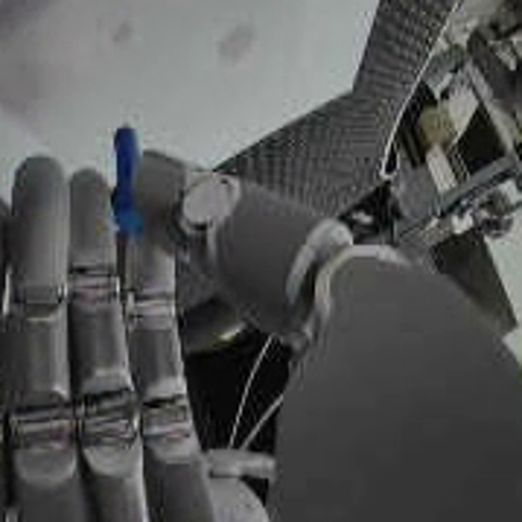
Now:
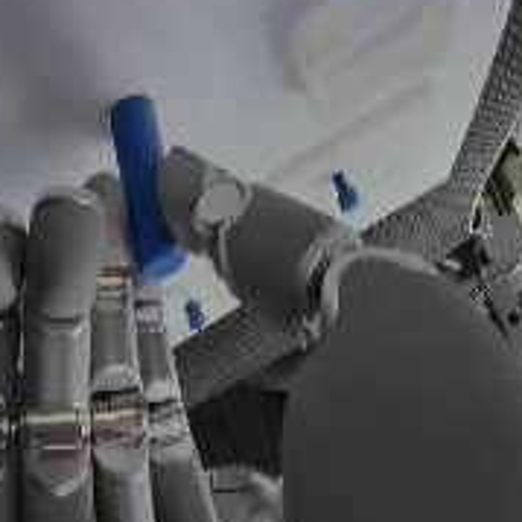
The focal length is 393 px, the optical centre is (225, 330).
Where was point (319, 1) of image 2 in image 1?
out of view
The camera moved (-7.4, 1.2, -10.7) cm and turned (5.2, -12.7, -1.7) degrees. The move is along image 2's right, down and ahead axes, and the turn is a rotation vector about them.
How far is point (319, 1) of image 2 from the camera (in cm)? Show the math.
Same point in image 1: out of view, so can't triangulate
Depth by eye ≈ 12.7 cm
